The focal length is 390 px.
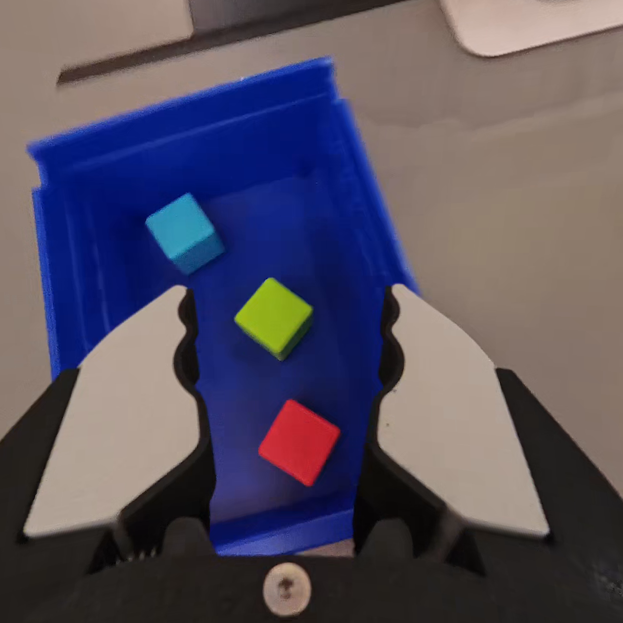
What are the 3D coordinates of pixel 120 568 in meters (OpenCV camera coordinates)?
(-0.025, 0.034, 0.049)

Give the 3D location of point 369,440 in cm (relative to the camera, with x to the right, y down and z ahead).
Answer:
(1.0, 2.4, 7.4)

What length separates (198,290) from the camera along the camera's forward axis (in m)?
0.331

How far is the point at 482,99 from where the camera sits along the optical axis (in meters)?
0.370

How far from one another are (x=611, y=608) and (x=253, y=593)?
46mm

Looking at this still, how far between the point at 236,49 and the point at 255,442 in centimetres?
38.1

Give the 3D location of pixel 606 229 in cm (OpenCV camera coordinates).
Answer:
(23.7, -6.6, 33.2)

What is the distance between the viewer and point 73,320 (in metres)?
0.238

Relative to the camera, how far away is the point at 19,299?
0.337 metres

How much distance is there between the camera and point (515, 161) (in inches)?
13.86

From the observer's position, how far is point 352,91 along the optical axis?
379mm

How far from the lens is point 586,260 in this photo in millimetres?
327

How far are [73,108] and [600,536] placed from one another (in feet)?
1.628

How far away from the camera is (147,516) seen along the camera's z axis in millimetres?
62

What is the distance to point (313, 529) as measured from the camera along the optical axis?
0.237m
